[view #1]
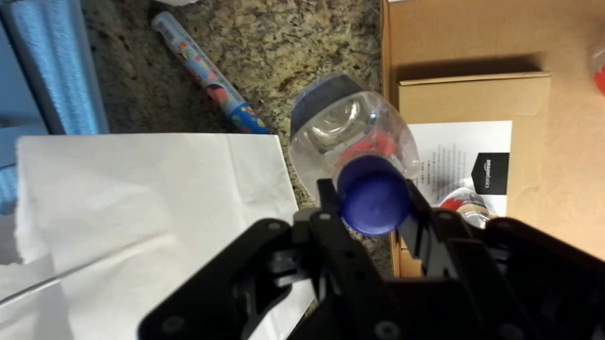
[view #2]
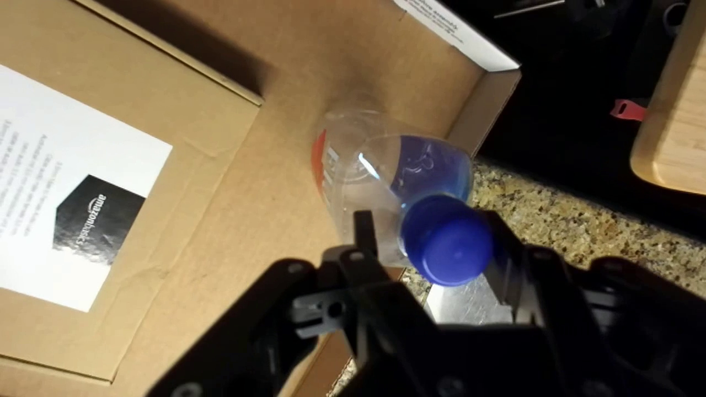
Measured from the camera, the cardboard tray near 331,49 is 28.1 cm away.
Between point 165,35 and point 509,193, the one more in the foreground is point 165,35.
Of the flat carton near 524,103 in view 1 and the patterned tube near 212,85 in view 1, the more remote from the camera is the patterned tube.
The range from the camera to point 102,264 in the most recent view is 26.2 cm.
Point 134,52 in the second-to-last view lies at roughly 45.0 cm from the camera.
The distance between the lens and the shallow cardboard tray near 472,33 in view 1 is 41.2 cm.
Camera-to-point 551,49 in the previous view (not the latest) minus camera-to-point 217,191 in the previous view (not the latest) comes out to 7.5 cm.
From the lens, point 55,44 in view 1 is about 42.4 cm away.
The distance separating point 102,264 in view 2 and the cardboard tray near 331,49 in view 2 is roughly 20.8 cm.
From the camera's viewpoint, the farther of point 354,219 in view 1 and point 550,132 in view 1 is point 550,132 in view 1.
